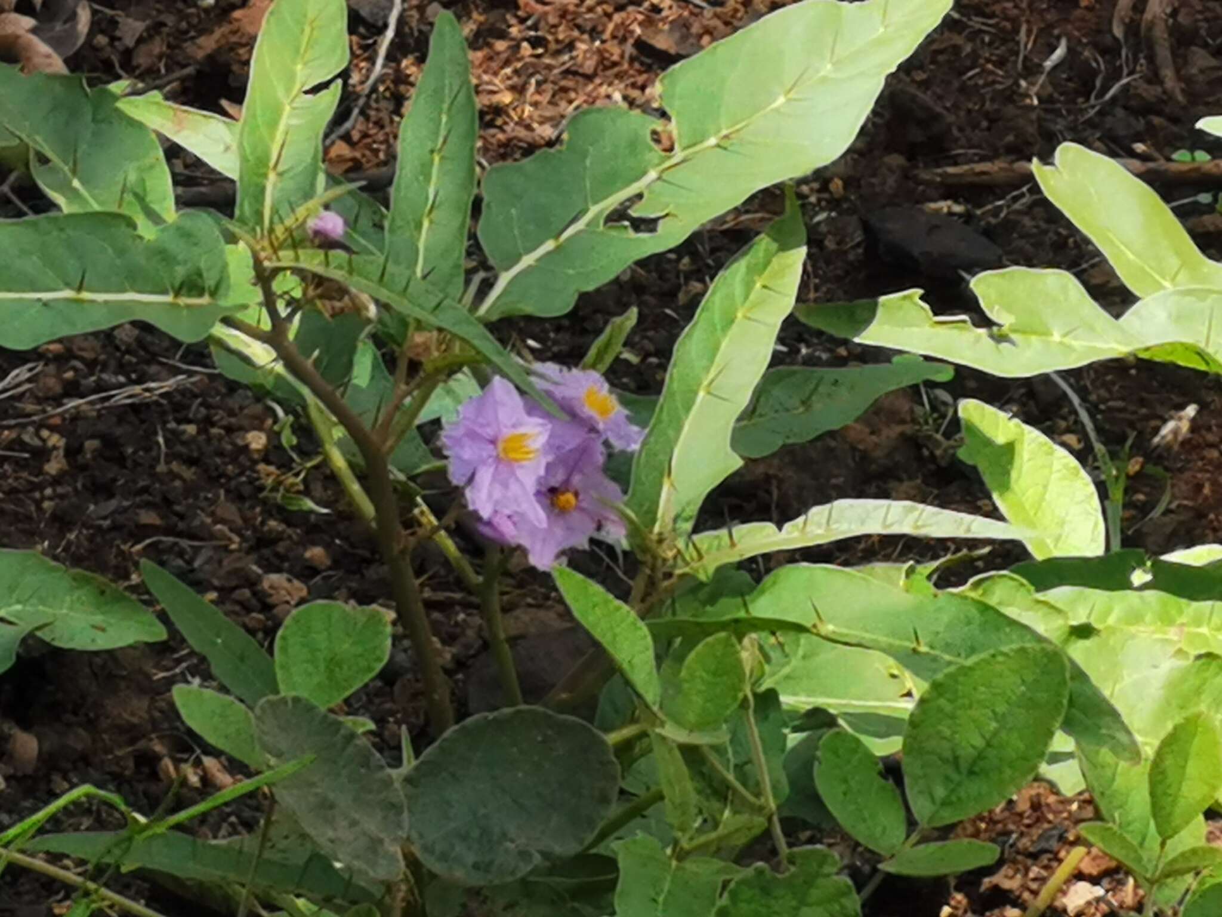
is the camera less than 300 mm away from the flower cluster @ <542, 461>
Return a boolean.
false
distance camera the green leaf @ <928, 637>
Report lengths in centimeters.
Maybe 50.7 cm.
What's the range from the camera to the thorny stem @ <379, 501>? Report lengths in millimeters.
Looks like 540 mm.
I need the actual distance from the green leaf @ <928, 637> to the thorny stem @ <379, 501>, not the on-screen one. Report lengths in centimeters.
12.1 cm or so.
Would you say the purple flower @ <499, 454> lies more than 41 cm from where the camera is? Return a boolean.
true
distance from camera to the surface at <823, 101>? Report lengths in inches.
That's 21.6 in.
